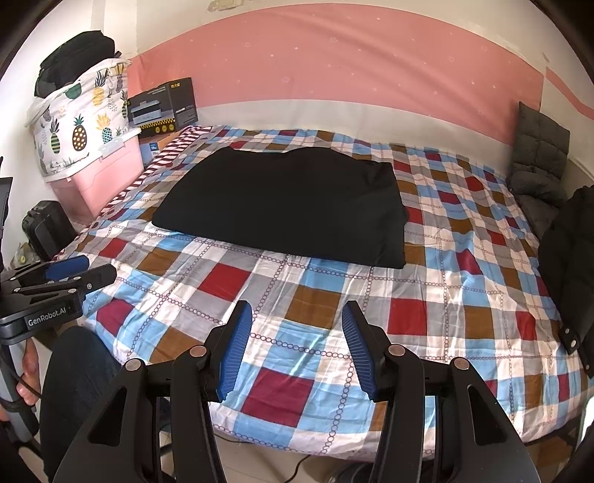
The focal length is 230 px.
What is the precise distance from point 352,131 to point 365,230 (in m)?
0.662

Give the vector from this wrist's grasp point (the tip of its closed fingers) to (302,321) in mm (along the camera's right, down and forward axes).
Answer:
(8, 66, 192)

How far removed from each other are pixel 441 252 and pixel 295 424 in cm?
43.7

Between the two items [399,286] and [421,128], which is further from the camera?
[421,128]

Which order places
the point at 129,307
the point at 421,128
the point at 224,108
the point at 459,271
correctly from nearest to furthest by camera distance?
1. the point at 129,307
2. the point at 459,271
3. the point at 421,128
4. the point at 224,108

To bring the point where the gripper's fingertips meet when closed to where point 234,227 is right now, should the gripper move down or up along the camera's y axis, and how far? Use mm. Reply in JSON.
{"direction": "up", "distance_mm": 79}

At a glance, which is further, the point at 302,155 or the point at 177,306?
the point at 302,155

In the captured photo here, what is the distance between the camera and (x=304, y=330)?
31.1 cm

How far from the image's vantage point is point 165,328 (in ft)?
0.971

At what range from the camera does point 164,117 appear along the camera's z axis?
2.662 ft

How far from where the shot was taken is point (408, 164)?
0.723 metres

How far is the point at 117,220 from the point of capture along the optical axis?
49.5 cm

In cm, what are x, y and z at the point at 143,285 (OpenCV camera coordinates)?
(-28.0, 6.4, 34.9)

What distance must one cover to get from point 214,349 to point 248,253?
351 millimetres

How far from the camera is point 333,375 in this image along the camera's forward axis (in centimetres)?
26.0

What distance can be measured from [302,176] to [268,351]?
352 mm

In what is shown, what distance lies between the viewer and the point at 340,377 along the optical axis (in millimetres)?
258

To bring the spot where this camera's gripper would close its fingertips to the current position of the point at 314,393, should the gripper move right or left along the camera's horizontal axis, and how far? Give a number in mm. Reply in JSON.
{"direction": "right", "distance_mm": 22}

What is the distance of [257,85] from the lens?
2.591 feet

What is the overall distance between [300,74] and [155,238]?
2.649 ft

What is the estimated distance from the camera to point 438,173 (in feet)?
2.259

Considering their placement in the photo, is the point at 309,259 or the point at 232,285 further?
the point at 309,259

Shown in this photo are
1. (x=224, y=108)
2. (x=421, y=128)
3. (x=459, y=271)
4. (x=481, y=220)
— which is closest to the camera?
(x=459, y=271)

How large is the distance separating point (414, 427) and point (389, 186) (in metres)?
0.471

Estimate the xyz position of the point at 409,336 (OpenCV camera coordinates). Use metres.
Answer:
(0.172, 0.130, 0.298)

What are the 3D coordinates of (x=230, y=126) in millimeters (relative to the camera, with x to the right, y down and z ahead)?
(-307, -586, 939)

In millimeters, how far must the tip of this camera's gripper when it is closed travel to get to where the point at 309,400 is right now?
181
